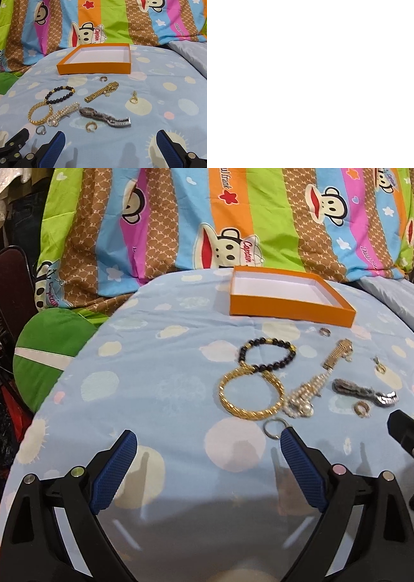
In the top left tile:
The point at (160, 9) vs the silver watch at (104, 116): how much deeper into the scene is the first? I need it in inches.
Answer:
14.7
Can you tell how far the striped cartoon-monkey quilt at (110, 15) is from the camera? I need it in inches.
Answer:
22.4
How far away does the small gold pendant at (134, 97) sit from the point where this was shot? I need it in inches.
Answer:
8.3
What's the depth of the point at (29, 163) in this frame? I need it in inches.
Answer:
2.0
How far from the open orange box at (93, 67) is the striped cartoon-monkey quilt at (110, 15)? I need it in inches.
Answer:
18.0
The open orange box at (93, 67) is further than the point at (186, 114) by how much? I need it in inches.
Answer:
5.3
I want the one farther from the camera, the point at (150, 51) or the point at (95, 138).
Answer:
point at (150, 51)
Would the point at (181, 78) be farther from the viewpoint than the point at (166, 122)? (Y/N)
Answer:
Y
